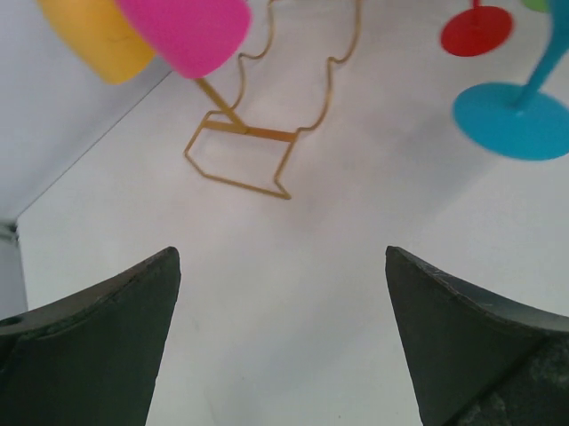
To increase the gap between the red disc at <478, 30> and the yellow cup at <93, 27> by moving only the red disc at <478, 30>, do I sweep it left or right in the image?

right

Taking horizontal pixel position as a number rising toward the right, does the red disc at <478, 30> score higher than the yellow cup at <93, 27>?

yes

